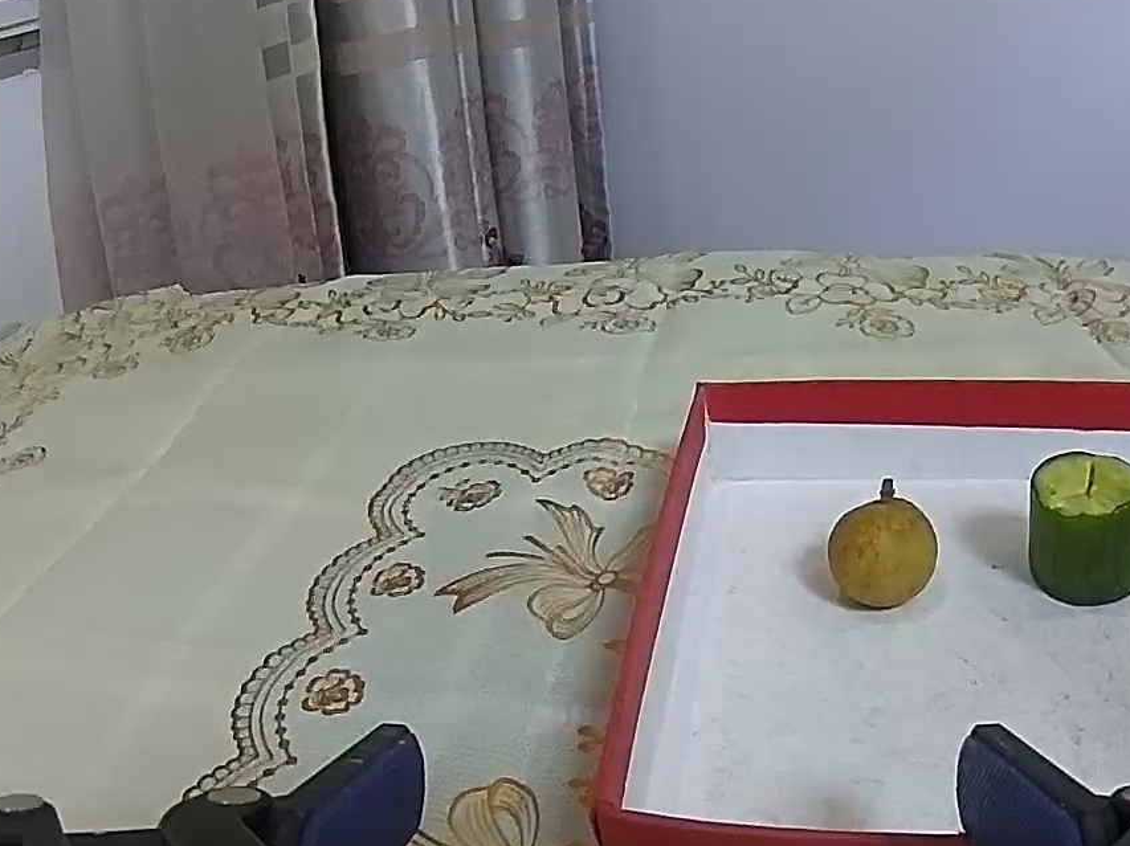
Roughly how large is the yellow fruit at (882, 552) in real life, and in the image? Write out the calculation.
Real span ≈ 3.0 cm
Edge pixels: (838, 589), (925, 517)
Apparent span = √((925 - 838)² + (589 - 517)²) = 113 px
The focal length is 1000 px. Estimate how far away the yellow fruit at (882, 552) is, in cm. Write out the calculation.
Depth = focal length × real span / apparent span = 1000 × 3.0 / 113 = 26.5 cm
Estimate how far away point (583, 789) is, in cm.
22.0
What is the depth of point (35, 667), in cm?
26.0
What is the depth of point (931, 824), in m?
0.203
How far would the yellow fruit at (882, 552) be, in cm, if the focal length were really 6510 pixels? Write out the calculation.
Depth = focal length × real span / apparent span = 6510 × 3.0 / 113 = 172.8 cm
